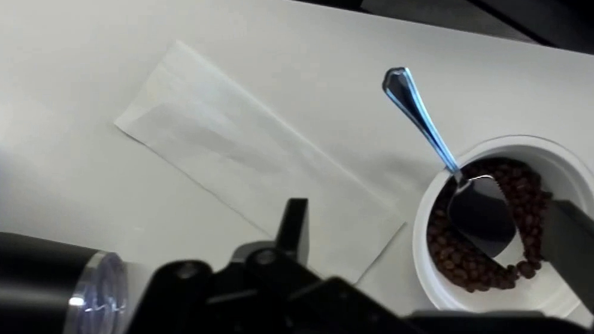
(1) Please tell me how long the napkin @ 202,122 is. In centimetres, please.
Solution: 23.6 cm
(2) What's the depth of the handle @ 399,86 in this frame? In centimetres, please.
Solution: 27.2 cm
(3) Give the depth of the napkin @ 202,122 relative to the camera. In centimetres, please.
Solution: 35.3 cm
